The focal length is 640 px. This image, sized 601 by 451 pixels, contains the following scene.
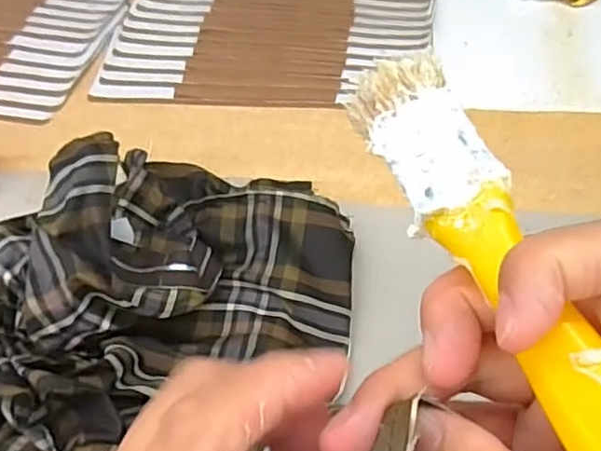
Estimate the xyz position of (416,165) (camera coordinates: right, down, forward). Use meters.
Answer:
(0.031, -0.016, 0.172)

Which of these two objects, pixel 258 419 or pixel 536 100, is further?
pixel 536 100

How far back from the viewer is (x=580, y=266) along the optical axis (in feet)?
0.433

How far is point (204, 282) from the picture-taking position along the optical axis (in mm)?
577

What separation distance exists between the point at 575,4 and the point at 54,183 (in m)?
0.732

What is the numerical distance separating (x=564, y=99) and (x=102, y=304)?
58.5cm

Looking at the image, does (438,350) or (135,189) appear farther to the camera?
(135,189)

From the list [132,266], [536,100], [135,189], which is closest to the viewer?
[132,266]

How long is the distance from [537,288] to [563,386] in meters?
0.025

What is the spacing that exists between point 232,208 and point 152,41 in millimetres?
366

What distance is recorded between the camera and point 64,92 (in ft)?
2.733

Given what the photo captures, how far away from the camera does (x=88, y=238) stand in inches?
20.86

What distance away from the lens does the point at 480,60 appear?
83.2 centimetres

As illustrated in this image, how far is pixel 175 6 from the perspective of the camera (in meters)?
0.929

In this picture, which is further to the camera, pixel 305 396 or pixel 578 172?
pixel 578 172

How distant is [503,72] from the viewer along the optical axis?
0.814 metres

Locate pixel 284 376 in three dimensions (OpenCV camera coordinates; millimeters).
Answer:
(-3, 35, 149)

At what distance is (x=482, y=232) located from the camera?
0.158 meters

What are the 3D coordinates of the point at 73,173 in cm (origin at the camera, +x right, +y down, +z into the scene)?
(-18.5, -4.2, 53.8)

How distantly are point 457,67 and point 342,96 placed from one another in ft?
0.510

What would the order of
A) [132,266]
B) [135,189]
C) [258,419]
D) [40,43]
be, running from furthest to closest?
[40,43], [135,189], [132,266], [258,419]

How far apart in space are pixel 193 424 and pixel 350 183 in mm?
596

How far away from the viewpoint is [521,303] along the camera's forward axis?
0.133 meters
